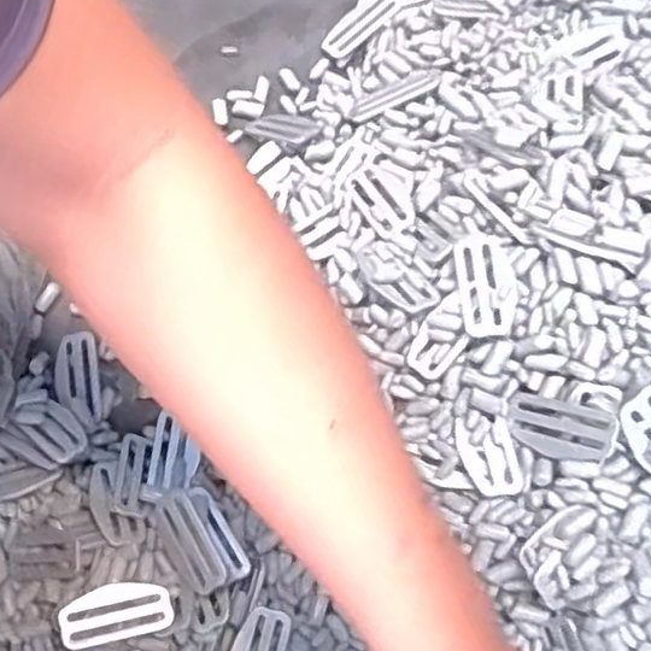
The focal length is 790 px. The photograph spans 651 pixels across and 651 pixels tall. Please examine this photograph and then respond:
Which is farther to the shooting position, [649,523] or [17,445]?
[17,445]

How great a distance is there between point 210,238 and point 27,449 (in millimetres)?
274

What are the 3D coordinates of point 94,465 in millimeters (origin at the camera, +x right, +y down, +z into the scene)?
(-141, 85, 460)

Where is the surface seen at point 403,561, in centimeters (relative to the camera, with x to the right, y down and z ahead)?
(2.5, 7.7, 25.5)

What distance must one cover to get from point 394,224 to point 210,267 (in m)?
0.264

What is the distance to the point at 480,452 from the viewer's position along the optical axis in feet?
1.436

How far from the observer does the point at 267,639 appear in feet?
1.372

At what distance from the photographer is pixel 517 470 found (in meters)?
0.432

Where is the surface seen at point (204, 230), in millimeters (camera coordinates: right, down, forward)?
(-38, -28, 242)

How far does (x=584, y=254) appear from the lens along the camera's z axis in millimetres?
440

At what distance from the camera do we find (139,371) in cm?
26.3

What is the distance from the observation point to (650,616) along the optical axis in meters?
0.401

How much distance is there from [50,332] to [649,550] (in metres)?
0.366

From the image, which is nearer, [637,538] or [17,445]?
[637,538]

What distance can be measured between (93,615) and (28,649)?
2.57 inches

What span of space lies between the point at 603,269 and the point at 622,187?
4.9 centimetres

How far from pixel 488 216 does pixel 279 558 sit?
9.08 inches

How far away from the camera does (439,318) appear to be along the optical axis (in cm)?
45.3

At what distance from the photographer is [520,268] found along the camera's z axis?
459mm

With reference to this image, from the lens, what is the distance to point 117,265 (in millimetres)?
246
